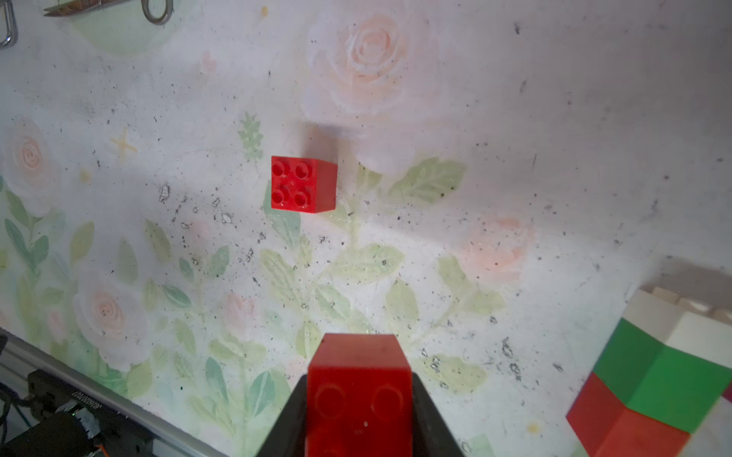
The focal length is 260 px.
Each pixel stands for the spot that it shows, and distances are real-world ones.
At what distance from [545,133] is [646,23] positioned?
65mm

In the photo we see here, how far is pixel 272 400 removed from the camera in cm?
24.7

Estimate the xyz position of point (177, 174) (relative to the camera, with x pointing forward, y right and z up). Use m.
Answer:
(0.233, -0.166, 0.055)

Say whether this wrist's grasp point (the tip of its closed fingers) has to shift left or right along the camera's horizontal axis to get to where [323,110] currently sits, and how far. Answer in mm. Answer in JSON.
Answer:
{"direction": "left", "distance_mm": 27}

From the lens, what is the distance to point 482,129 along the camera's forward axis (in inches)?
6.51

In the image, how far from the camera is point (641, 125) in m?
0.145

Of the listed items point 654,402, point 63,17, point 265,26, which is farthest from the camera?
point 63,17

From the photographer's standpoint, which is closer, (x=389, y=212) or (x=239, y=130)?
(x=389, y=212)

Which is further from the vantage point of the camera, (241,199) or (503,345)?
(241,199)

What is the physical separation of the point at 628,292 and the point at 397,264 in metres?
0.143

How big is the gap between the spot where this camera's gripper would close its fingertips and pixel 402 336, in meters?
0.114

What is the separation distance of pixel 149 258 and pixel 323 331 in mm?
193

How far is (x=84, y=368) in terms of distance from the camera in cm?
31.8

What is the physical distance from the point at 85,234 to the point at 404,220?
1.119 ft

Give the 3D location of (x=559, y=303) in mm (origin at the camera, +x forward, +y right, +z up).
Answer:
(170, 133, -40)

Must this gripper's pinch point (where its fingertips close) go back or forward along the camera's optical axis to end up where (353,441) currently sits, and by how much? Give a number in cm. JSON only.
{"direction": "back", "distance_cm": 2.1}

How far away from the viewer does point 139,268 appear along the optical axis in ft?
0.866

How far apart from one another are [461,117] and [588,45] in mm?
73

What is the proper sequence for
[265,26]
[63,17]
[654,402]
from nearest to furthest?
[654,402] → [265,26] → [63,17]

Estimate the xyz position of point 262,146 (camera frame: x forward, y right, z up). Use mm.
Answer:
(207, -78, 69)

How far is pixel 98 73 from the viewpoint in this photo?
238 millimetres

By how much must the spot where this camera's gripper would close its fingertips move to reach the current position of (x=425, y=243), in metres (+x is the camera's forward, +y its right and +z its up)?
(0.091, 0.048, 0.047)

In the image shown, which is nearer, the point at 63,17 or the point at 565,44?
the point at 565,44

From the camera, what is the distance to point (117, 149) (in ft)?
0.808

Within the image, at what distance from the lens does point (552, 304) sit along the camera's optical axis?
171 mm

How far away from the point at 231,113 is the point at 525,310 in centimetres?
26.3

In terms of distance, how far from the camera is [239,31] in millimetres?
197
